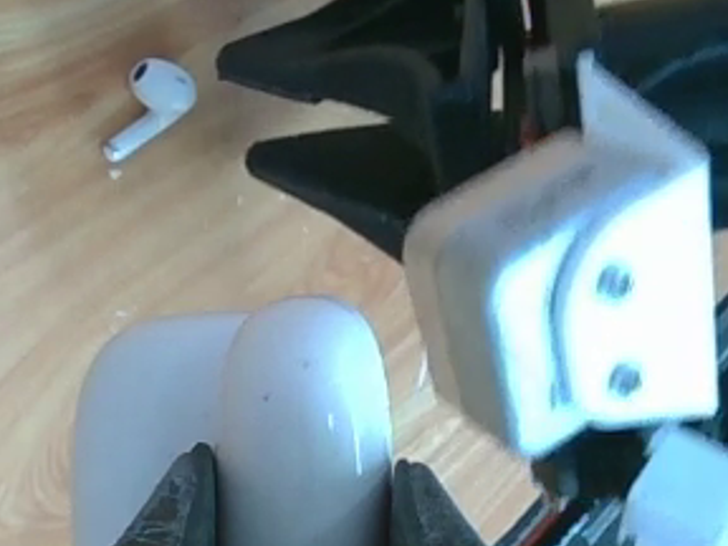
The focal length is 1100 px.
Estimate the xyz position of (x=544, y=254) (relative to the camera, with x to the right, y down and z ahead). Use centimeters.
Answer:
(2.7, -0.3, 16.9)

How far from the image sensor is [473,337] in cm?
17.6

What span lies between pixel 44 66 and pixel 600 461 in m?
0.179

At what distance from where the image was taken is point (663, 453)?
190mm

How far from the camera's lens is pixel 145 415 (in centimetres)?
15.6

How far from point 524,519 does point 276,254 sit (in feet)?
0.716

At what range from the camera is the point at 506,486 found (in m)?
0.484

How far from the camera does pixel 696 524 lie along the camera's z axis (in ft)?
0.619

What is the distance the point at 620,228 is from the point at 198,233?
0.603ft

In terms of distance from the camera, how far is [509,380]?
17.4 cm

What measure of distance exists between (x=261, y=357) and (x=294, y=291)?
229 mm

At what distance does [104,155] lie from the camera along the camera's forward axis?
0.302 m

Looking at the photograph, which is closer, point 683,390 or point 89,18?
point 683,390

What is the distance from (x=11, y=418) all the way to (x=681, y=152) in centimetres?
19.4

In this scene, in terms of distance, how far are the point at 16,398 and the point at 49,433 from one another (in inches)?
0.61

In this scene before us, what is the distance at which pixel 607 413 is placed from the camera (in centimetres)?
18.1

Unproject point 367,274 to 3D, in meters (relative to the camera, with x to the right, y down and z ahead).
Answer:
(0.001, 0.001, 0.393)

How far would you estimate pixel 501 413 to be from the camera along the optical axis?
179 millimetres

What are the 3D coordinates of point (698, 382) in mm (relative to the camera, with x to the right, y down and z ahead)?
(58, 19, 191)
